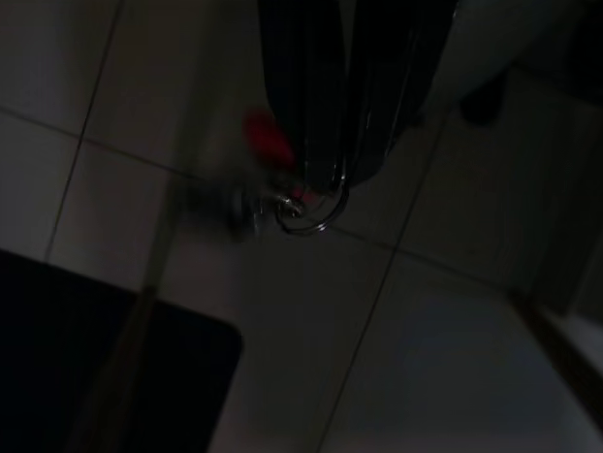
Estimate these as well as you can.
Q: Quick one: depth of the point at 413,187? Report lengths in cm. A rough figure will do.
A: Around 72cm.
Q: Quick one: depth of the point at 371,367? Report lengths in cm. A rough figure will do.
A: Around 73cm.
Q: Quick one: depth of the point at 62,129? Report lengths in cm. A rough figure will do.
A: Around 74cm.
